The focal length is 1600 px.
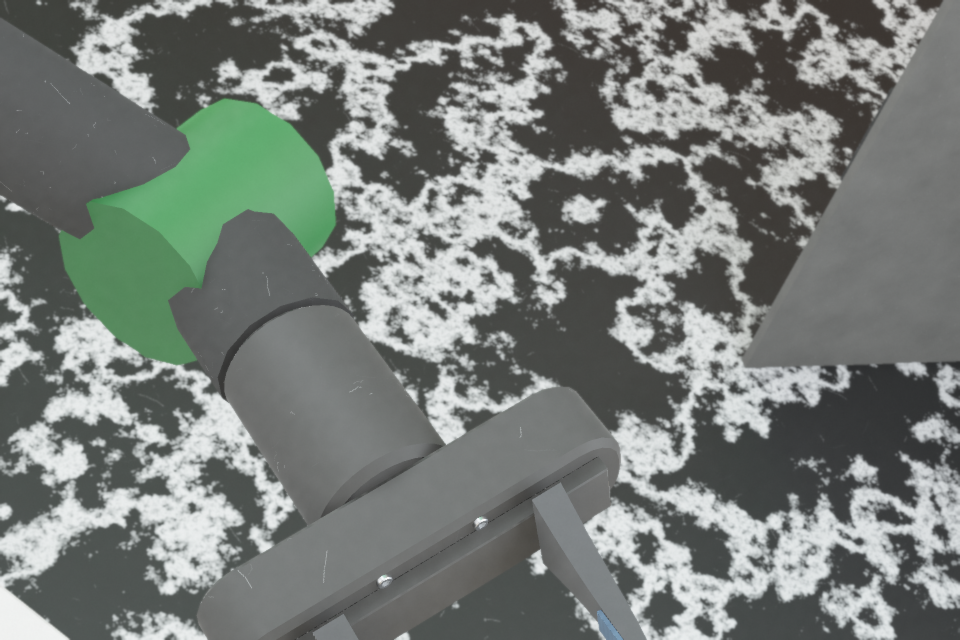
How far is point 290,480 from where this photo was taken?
19.96 inches

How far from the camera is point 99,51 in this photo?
207.9cm

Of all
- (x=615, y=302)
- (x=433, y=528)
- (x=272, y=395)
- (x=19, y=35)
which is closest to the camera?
(x=433, y=528)

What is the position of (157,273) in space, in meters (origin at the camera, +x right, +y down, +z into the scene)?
(-0.111, -0.016, 0.551)

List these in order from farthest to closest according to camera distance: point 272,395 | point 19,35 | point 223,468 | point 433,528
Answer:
1. point 223,468
2. point 19,35
3. point 272,395
4. point 433,528

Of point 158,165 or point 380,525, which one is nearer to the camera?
point 380,525

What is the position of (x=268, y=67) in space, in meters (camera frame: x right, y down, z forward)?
(-0.282, -0.337, 2.135)

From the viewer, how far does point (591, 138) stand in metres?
2.193

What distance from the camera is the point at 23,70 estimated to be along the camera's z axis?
21.12 inches

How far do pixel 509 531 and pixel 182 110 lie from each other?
5.378ft

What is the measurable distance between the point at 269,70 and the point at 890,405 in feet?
3.007

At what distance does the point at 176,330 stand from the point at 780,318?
142.1 cm

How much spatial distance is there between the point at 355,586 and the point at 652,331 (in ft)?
5.031

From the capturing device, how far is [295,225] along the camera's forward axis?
0.578 metres

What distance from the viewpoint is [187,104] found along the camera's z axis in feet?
6.737

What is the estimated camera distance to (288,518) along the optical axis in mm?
1686

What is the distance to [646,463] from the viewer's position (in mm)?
1846

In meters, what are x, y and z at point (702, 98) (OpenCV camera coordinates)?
(0.321, -0.320, 2.307)

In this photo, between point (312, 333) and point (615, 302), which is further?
point (615, 302)

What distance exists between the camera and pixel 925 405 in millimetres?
2011

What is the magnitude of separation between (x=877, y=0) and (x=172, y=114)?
119.1 cm

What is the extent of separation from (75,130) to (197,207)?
0.158 feet
